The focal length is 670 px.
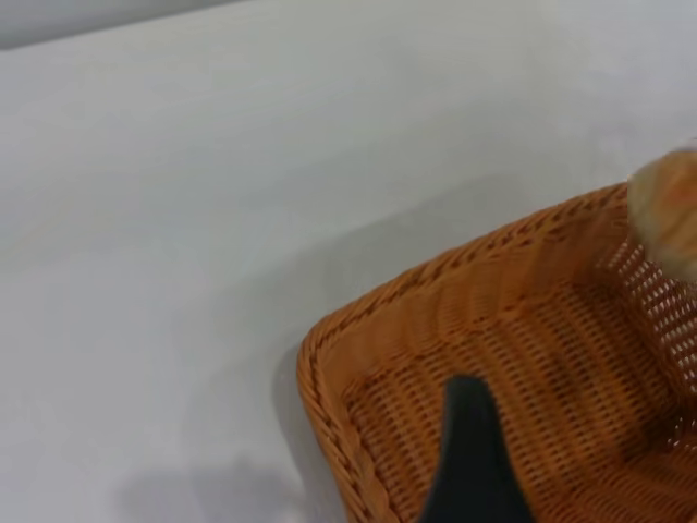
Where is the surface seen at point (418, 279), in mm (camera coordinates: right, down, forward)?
(37, 6, 397)

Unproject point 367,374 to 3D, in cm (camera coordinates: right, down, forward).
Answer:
(0.7, 7.0, 44.1)

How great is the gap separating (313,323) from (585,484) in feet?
1.252

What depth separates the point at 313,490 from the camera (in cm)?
43.1

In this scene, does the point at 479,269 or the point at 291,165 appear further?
the point at 291,165

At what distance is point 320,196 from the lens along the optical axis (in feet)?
1.639

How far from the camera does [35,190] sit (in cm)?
46.3

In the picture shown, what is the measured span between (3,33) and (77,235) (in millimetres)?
177

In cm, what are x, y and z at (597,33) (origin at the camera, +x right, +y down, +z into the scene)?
(21.4, -21.0, 59.8)

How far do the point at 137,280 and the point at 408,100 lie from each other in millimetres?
254

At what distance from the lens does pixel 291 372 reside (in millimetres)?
453

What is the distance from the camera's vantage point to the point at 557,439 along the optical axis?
0.333 ft

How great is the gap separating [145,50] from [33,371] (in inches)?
9.87

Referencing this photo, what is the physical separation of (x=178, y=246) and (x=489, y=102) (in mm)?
278

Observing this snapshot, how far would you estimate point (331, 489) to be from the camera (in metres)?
0.432

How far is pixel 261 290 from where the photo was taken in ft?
1.536

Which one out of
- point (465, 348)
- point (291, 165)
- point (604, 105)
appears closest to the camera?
point (465, 348)

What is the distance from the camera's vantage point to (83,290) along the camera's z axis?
446mm

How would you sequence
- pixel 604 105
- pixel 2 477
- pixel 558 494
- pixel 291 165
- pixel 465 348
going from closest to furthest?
pixel 558 494 < pixel 2 477 < pixel 465 348 < pixel 291 165 < pixel 604 105

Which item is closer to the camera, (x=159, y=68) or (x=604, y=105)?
(x=159, y=68)

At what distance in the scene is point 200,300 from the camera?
458mm

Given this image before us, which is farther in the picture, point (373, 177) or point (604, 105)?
point (604, 105)

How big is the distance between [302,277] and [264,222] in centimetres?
4.9
